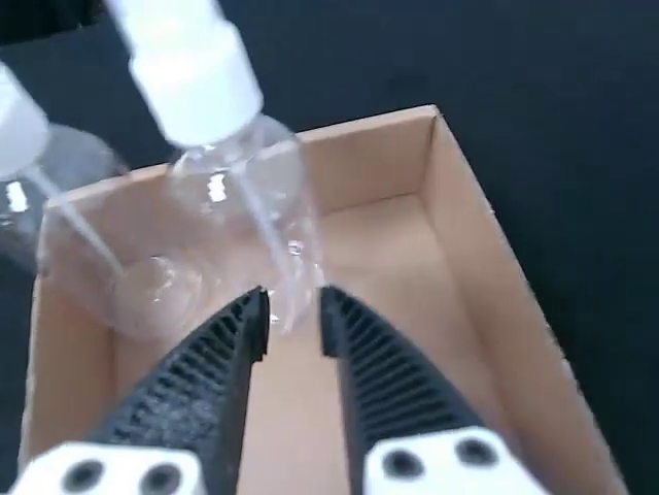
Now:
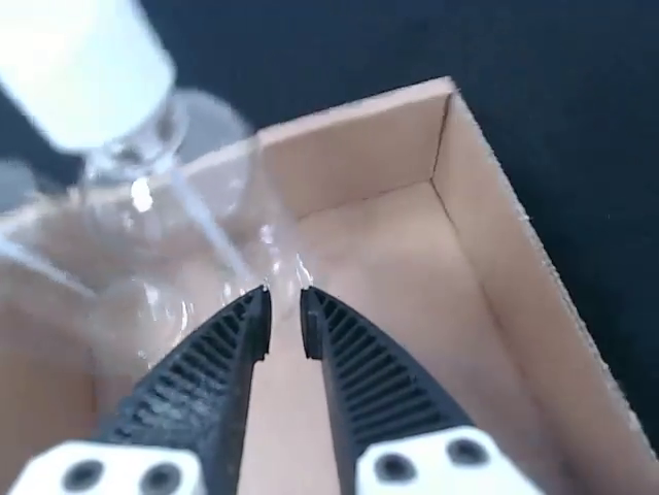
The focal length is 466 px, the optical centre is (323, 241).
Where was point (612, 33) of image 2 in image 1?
[576, 81]
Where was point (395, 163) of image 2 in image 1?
[389, 174]
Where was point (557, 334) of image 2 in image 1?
[517, 308]
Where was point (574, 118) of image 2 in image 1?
[541, 148]
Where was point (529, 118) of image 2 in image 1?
[504, 147]
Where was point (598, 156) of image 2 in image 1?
[561, 180]
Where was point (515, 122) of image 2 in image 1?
[492, 149]
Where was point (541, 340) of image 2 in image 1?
[505, 318]
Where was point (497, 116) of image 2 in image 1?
[477, 144]
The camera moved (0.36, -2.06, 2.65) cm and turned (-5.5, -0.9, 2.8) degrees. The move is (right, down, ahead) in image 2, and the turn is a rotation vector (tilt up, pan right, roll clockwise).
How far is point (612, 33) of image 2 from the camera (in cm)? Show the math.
Match in image 1: (576, 81)
Lens distortion: small
Without the rotation = (576, 81) rotated by (5.5, 0.9, -2.8) degrees = (586, 14)
Parallax in x = 586 - 612 = -26 px
Pixels from centre = 586 - 323 = 263 px
Depth = (focal length * move right - pixels from centre * move ahead) / parallax = (466 * 0.36 - 263 * 2.65) / (-26) = (167.76 - 696.95) / (-26) = -529.19 / (-26) = 20.4 cm
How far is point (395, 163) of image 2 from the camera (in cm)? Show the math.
Match in image 1: (389, 174)
Lens distortion: small
Without the rotation = (389, 174) rotated by (5.5, 0.9, -2.8) degrees = (393, 124)
Parallax in y = 124 - 163 = -39 px
Pixels from centre = 124 - 241 = -117 px
Depth = (focal length * move down - pixels from centre * move ahead) / parallax = (466 * (-2.06) - (-117) * 2.65) / (-39) = (-959.96 - (-310.05)) / (-39) = -649.91 / (-39) = 16.7 cm
